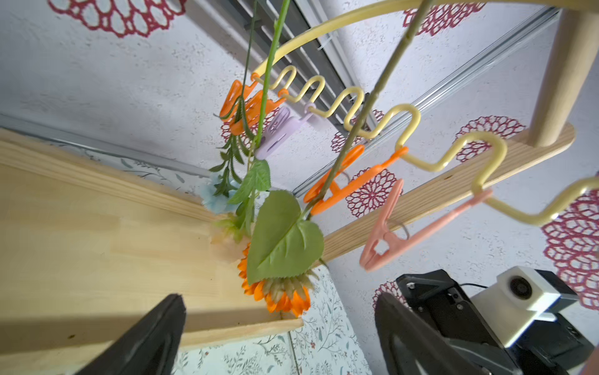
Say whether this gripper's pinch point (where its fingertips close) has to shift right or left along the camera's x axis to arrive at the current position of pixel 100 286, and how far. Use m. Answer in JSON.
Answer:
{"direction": "left", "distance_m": 0.246}

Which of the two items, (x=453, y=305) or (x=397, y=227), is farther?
(x=397, y=227)

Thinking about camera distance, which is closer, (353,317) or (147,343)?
(147,343)

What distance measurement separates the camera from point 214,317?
1.233 feet

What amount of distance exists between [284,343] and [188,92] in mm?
531

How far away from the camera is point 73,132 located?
1.206 feet

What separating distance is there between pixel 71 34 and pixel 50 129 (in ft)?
0.545

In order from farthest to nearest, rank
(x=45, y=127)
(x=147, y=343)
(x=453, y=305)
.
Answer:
(x=45, y=127), (x=453, y=305), (x=147, y=343)

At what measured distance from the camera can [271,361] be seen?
1.377ft

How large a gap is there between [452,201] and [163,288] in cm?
49.3

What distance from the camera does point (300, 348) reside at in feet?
1.618

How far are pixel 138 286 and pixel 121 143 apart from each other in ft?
0.890

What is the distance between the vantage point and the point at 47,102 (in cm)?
31.6

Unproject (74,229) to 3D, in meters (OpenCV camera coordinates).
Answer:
(-0.289, 0.057, 0.287)

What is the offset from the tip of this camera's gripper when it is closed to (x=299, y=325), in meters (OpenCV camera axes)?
(0.034, 0.243, 0.374)

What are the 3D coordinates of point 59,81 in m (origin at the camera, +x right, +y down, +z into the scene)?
(-0.326, -0.142, 0.302)

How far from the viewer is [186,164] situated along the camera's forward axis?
53.6cm

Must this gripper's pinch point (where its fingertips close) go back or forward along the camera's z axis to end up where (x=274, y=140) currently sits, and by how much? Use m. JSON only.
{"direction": "forward", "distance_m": 0.118}

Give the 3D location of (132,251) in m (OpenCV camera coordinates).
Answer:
(-0.238, 0.096, 0.327)

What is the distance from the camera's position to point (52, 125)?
0.345 m

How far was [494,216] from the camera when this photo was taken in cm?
60.6

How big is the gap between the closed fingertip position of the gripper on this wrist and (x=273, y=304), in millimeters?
143

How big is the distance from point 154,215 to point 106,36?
10.32 inches

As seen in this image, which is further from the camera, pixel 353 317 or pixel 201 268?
pixel 353 317

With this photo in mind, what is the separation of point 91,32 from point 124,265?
302 mm

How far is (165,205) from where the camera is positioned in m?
0.399

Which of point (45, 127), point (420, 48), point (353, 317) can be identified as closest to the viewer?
point (45, 127)
